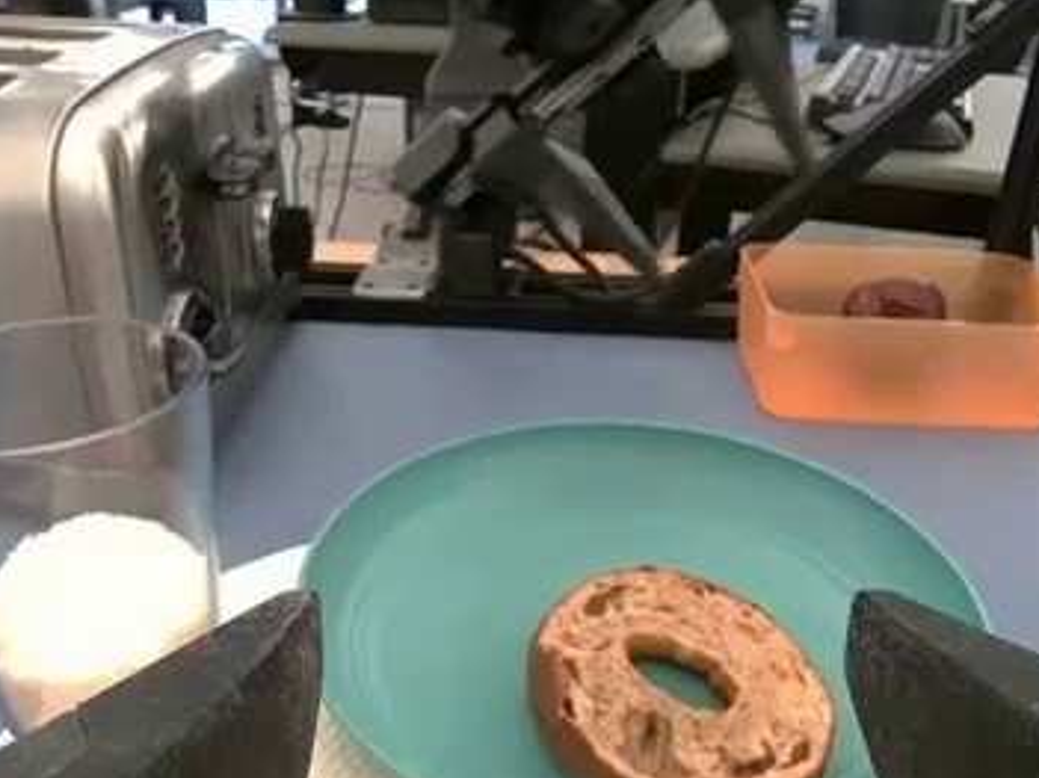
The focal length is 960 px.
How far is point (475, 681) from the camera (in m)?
0.362
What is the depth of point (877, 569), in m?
0.397
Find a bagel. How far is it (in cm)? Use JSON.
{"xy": [679, 764], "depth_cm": 30.6}
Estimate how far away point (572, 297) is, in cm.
68.2
